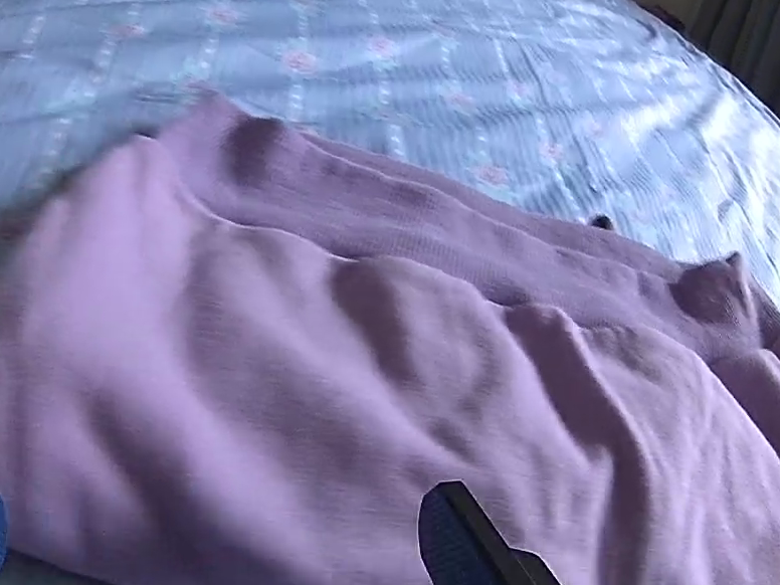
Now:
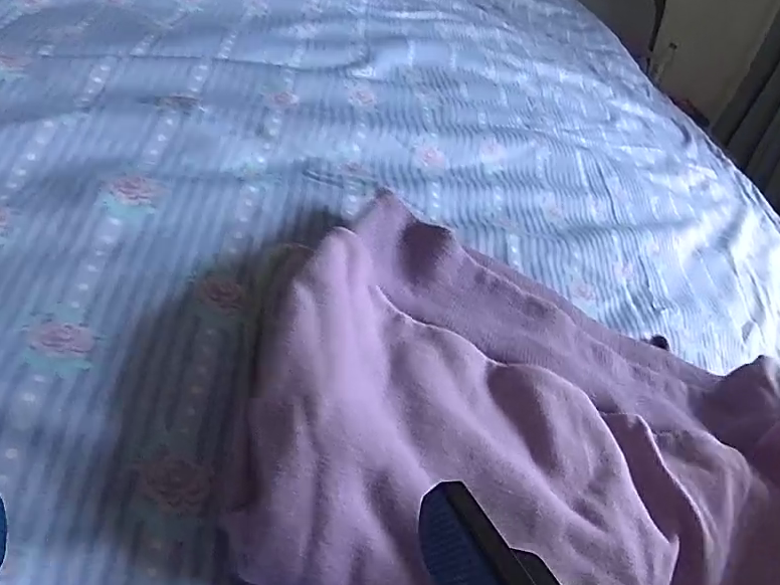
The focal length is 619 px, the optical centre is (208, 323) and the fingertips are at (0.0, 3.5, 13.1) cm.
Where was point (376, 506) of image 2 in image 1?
[100, 438]
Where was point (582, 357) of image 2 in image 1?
[477, 243]
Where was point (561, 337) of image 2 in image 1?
[444, 223]
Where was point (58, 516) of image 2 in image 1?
out of view
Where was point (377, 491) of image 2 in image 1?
[99, 418]
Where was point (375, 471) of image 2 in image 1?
[91, 394]
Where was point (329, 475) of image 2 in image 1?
[30, 402]
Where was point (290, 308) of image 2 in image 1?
[36, 224]
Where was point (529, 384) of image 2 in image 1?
[382, 279]
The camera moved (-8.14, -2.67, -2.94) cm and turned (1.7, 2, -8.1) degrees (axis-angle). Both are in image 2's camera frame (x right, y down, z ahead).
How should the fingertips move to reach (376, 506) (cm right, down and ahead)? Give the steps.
Same point in image 1: (100, 438)
Lens distortion: small
With the camera's turn undone = (100, 438) rotated by (-1.7, -2, 8.1) degrees = (60, 440)
Parallax in x = 60 - 376 = -316 px
Pixels from centre = 60 - 208 = -148 px
Depth = (focal length × move right - pixels from centre × move ahead) / parallax = (619 × (-8.14) - (-148) × (-2.94)) / (-316) = (-5038.66 - 435.12) / (-316) = -5473.78 / (-316) = 17.3 cm
Right of the camera ≈ 5.0 cm
Down from the camera ≈ 5.4 cm
Offset = (right, down, depth) - fingertips = (5.0, 5.4, 17.3) - (0.0, 3.5, 13.1) = (5.0, 1.9, 4.2) cm
Between the fingers? no
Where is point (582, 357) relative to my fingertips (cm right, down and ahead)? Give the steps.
Same point in image 1: (477, 243)
Lens distortion: too large to triangulate
Depth by eye ≈ 26.9 cm
Right of the camera ≈ 18.7 cm
Down from the camera ≈ 1.7 cm
Offset = (right, down, depth) - fingertips = (18.7, 1.7, 26.9) - (0.0, 3.5, 13.1) = (18.7, -1.8, 13.8) cm
Between the fingers? no
